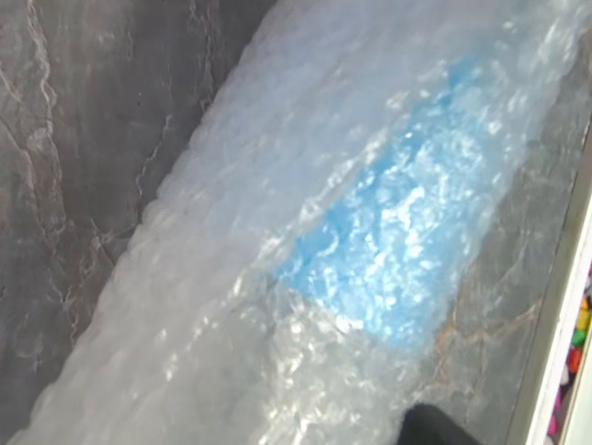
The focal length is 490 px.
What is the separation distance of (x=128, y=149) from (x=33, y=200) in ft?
0.146

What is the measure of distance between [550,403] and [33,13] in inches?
11.36

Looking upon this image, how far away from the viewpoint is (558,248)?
0.925 feet

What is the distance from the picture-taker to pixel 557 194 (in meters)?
0.274

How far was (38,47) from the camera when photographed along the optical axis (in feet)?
0.578

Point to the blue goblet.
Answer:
[376,241]

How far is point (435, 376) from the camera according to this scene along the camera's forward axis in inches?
10.17

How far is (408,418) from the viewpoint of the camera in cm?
11.0

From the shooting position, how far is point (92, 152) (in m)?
0.189

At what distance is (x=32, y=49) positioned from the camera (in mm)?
175

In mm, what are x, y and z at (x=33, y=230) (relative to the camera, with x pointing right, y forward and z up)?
(-106, 183, -4)

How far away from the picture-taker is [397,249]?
0.505ft

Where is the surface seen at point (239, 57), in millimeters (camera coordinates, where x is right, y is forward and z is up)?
(-25, 210, 67)

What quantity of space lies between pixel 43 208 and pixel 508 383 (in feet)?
0.734

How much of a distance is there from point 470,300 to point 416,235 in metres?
0.119
